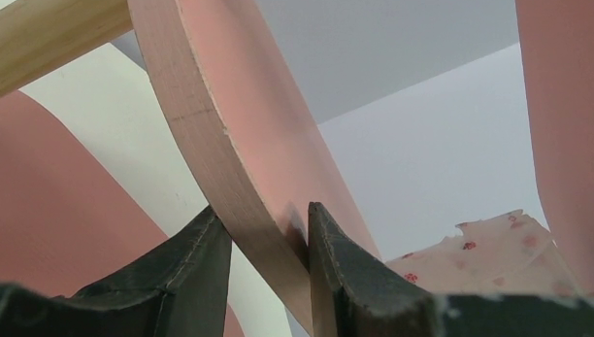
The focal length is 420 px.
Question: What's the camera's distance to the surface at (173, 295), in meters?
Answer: 0.070 m or so.

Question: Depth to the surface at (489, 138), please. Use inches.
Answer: Roughly 27.9 in from the viewpoint.

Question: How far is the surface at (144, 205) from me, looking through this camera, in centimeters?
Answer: Somewhere near 40.9 cm.

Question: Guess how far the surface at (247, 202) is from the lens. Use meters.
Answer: I'd say 0.122 m.

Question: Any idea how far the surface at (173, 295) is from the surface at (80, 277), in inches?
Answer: About 9.7 in apart.

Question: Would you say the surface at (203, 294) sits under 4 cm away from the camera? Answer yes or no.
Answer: no

